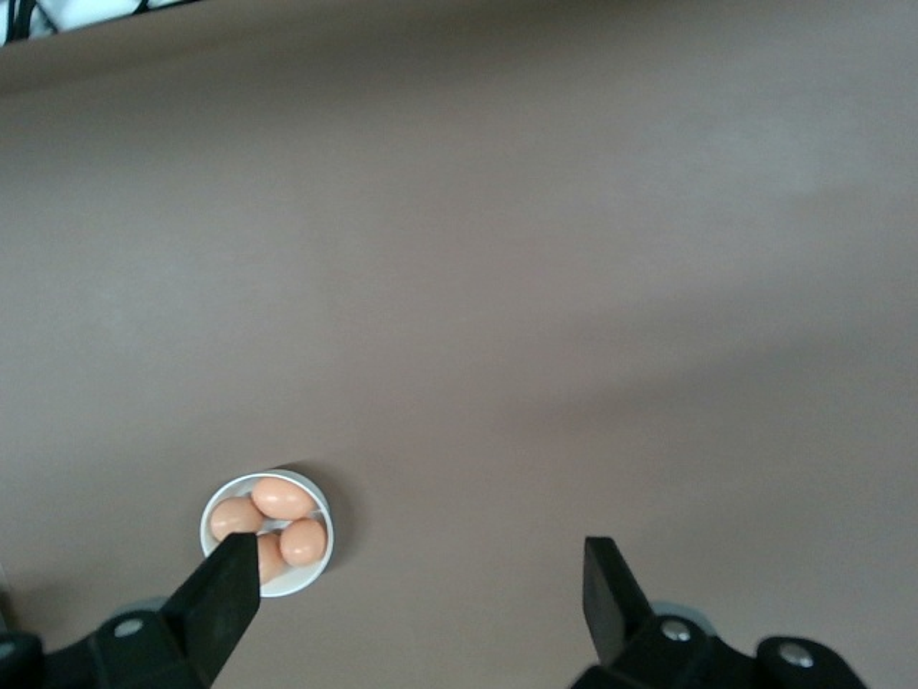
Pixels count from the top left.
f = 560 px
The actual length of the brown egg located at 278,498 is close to 2 inches.
